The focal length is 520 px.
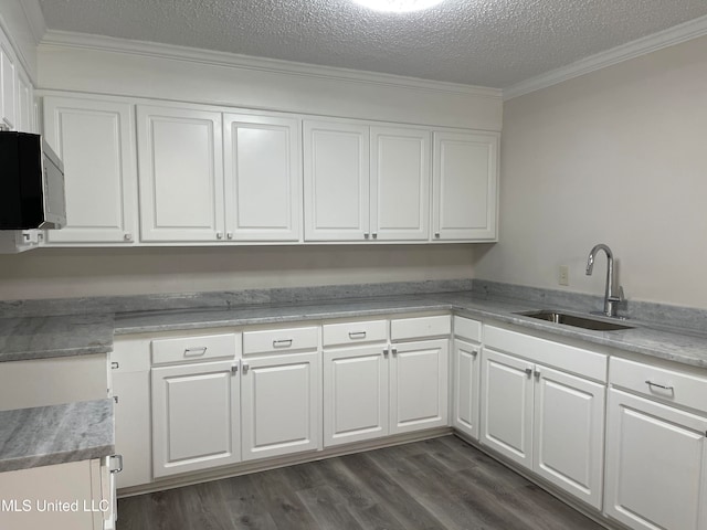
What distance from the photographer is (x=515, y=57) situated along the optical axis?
2.84 metres

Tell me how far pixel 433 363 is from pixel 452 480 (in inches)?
27.5

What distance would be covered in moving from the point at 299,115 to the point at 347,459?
2006 millimetres

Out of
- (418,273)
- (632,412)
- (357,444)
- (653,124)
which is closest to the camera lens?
(632,412)

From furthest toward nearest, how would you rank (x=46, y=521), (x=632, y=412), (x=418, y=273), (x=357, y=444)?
(x=418, y=273) > (x=357, y=444) > (x=632, y=412) > (x=46, y=521)

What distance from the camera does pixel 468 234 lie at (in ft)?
11.6

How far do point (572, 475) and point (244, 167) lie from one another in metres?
2.26

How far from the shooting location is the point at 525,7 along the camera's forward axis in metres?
2.18

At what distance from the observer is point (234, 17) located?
2.28 meters

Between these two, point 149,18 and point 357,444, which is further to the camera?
point 357,444

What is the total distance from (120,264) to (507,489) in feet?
7.91

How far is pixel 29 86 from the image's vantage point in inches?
90.0

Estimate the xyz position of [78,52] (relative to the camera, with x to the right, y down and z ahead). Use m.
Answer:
(-1.34, -1.04, 2.53)

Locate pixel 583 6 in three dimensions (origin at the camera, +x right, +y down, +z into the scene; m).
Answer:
(0.96, -1.08, 2.17)

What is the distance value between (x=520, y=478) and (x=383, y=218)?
1.67 metres

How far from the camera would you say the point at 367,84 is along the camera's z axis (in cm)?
314

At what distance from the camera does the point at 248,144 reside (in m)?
2.87

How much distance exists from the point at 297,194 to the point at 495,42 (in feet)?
4.32

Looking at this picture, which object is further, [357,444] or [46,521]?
[357,444]

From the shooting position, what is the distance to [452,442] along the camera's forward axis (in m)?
3.23

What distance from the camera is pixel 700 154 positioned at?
93.4 inches

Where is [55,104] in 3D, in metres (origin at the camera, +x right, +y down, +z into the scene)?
(-1.43, -0.77, 2.49)
